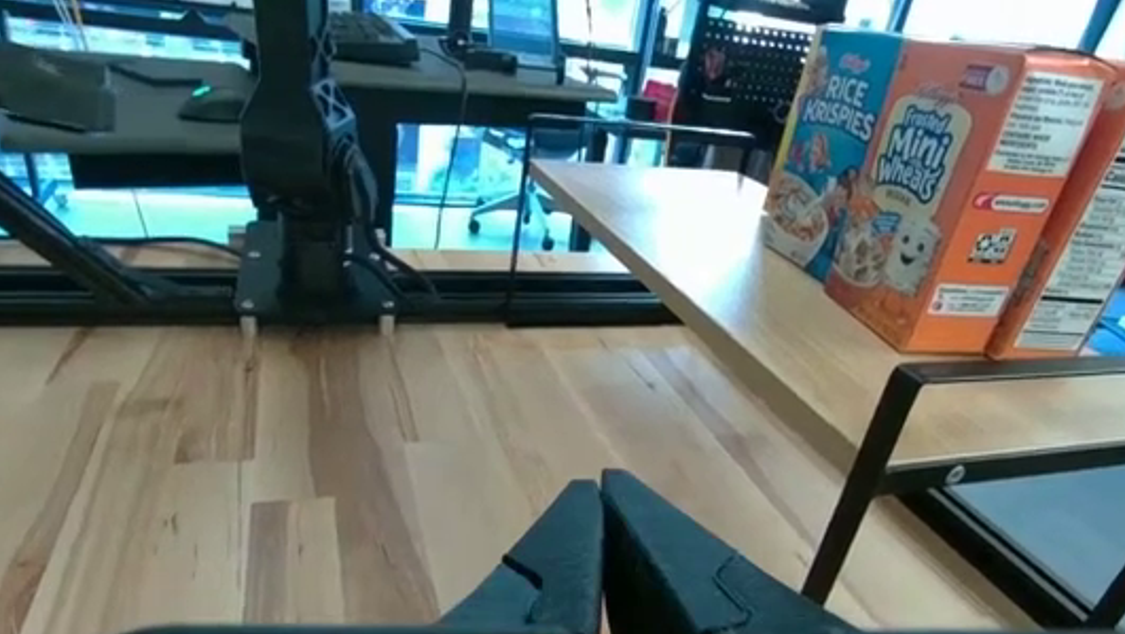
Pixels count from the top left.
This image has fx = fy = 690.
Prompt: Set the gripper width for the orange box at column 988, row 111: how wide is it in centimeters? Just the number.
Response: 7.8

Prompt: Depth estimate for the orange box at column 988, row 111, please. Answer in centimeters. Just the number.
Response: 26.7

